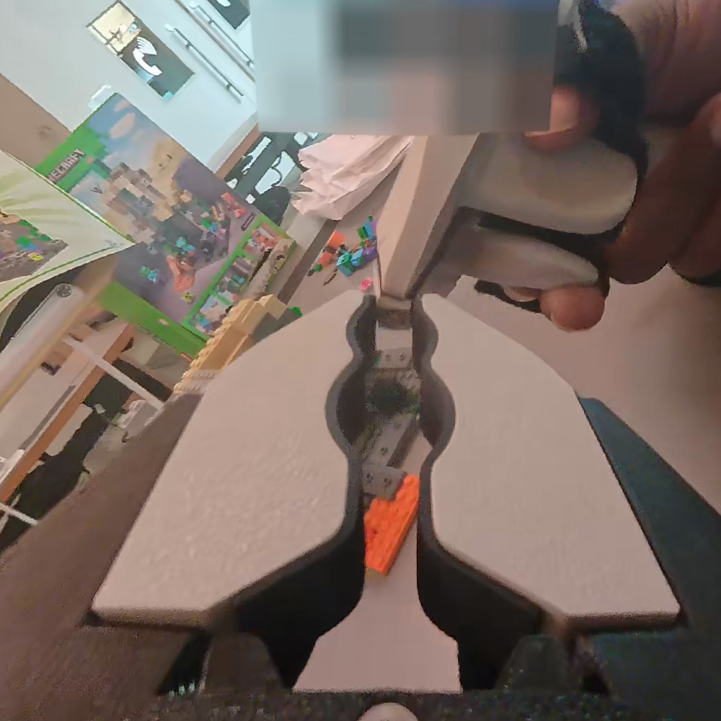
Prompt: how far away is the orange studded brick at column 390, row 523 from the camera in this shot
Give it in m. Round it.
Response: 0.28 meters.

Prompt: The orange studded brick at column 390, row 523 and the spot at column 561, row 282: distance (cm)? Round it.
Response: 16 centimeters.

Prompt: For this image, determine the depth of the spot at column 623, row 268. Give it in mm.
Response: 178 millimeters.

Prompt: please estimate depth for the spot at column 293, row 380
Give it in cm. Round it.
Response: 10 centimeters.

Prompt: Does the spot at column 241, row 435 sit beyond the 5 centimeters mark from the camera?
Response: Yep.

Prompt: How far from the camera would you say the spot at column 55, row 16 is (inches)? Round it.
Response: 183 inches.

